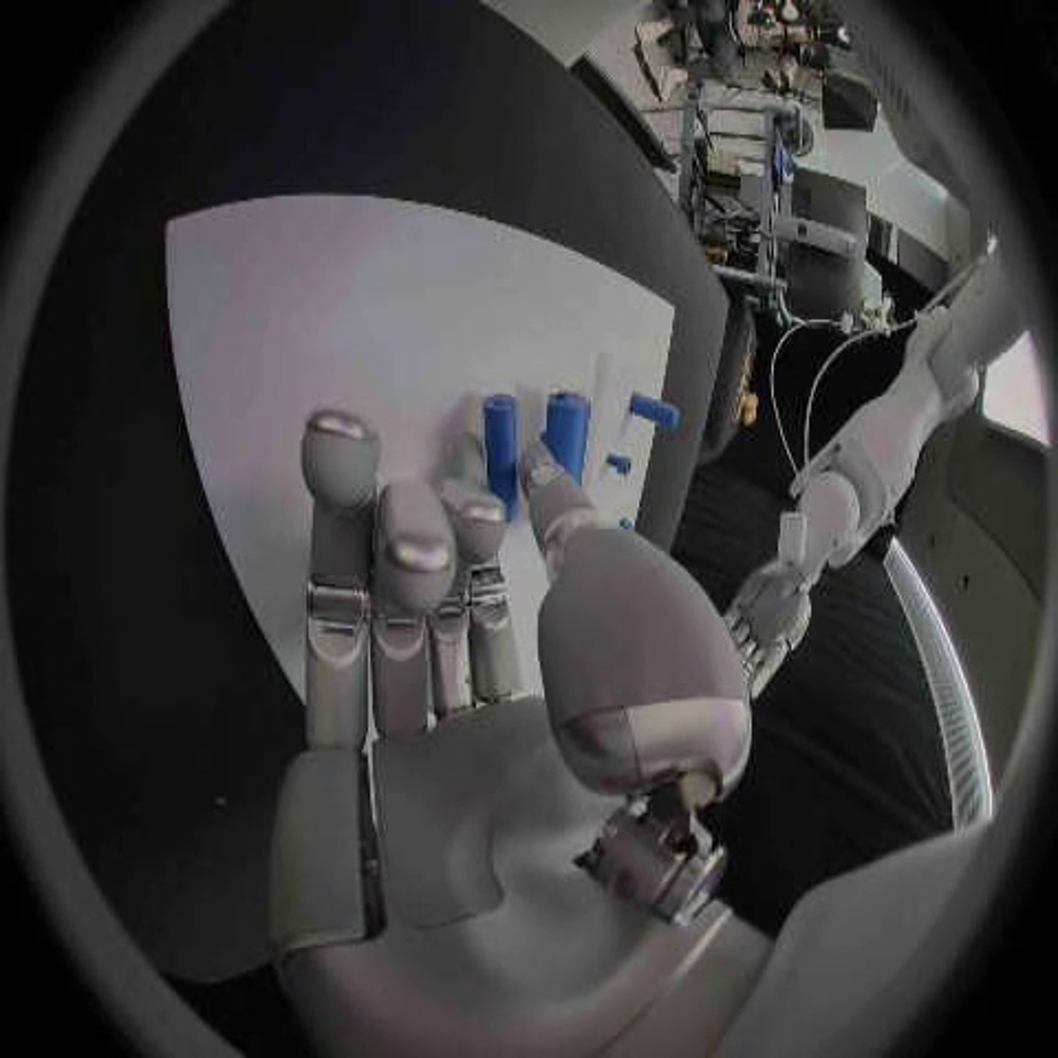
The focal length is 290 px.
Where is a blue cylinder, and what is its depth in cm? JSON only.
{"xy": [567, 413], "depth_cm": 14.5}
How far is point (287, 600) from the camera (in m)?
0.097
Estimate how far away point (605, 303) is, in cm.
17.9
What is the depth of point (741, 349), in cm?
105.9
